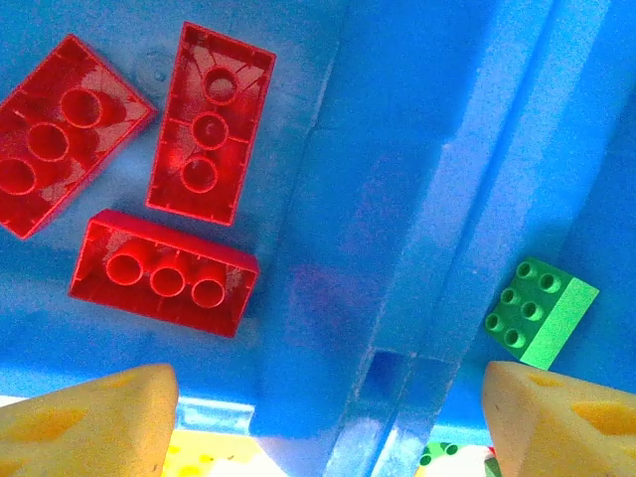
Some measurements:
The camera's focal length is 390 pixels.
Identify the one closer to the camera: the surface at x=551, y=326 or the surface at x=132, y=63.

The surface at x=132, y=63.

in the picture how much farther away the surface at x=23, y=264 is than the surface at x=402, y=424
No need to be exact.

4cm.

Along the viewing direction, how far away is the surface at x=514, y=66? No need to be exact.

7cm.

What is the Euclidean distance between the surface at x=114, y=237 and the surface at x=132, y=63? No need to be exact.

6cm.

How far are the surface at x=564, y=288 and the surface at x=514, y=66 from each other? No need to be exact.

11cm.

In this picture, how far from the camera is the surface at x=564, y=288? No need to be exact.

15cm.

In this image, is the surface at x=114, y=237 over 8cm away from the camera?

Yes.

